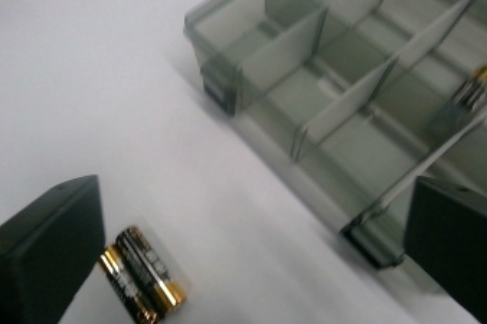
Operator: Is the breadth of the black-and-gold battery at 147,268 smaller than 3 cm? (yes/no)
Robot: Yes.
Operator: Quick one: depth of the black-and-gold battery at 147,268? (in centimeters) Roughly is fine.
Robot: 16 cm.
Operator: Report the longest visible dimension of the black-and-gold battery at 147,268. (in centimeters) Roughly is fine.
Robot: 5 cm.
